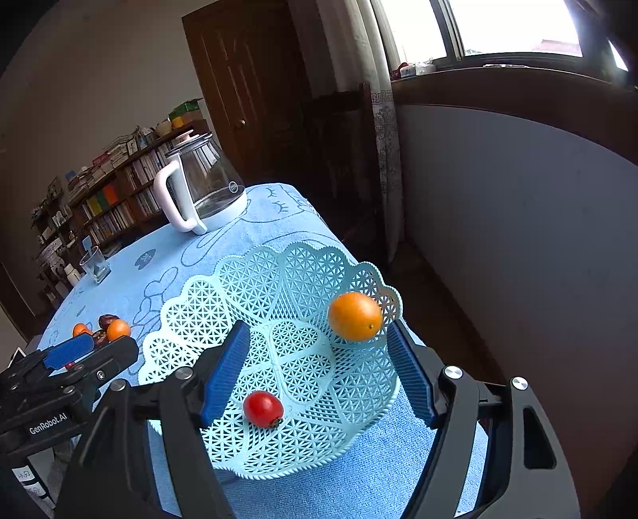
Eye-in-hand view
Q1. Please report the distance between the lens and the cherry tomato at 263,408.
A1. 14.6 cm or so.

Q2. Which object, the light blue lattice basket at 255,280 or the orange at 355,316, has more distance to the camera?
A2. It would be the light blue lattice basket.

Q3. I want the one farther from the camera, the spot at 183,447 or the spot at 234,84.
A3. The spot at 234,84, I'd say.

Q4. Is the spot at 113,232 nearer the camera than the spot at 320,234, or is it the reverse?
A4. The spot at 320,234, it seems.

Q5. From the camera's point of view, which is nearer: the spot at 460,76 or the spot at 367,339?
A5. The spot at 367,339 is nearer.

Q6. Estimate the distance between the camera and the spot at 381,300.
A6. That's 17.6 cm.

